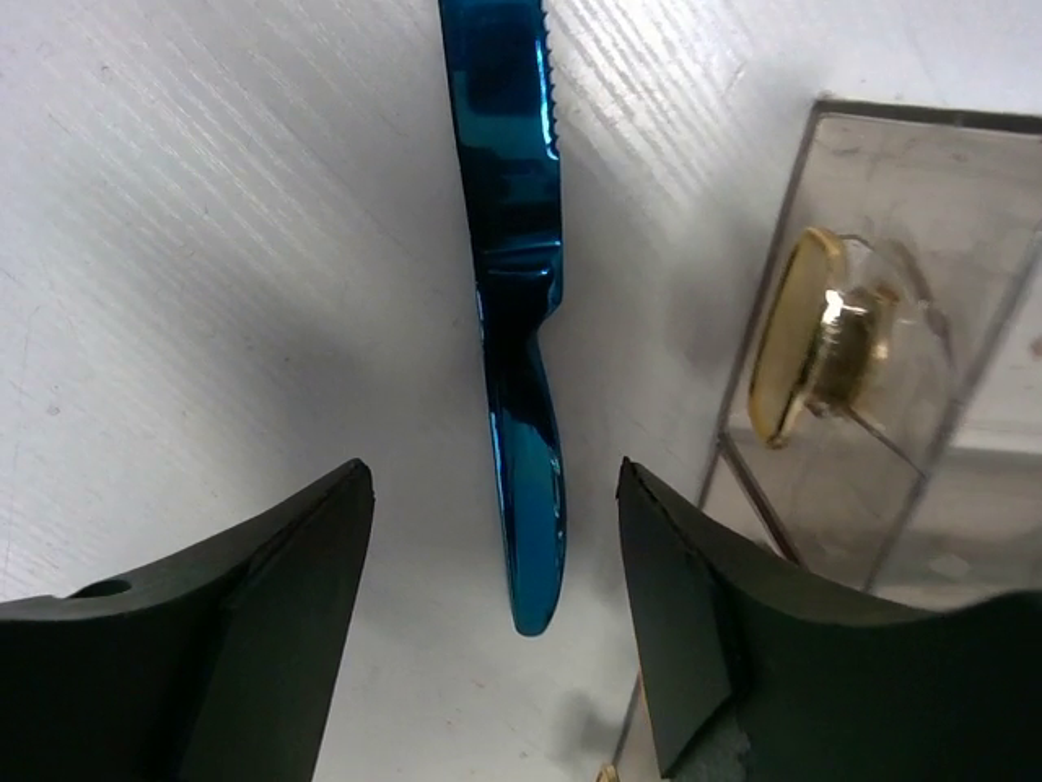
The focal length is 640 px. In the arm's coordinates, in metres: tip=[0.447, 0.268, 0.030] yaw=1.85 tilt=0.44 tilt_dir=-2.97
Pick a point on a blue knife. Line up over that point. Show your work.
Blue knife: at (497, 61)
Going straight down, the gripper lands at: (494, 453)
Error right in the image: about 0.002 m
Error up in the image: about 0.086 m
Image right, in the arm's axes = (cos(yaw), sin(yaw)) = (cos(1.85), sin(1.85)) = (-0.276, 0.961)
Image up, in the arm's axes = (-sin(yaw), cos(yaw)) = (-0.961, -0.276)
Move = error right * image right + error up * image up = 0.002 * (-0.276, 0.961) + 0.086 * (-0.961, -0.276) = (-0.083, -0.022) m
Target = tip + move = (0.447, 0.268) + (-0.083, -0.022) = (0.364, 0.246) m
Length of the move = sqrt((-0.083)^2 + (-0.022)^2) = 0.086 m
Already lined up (within 0.02 m)? 0.086 >= 0.02, so no
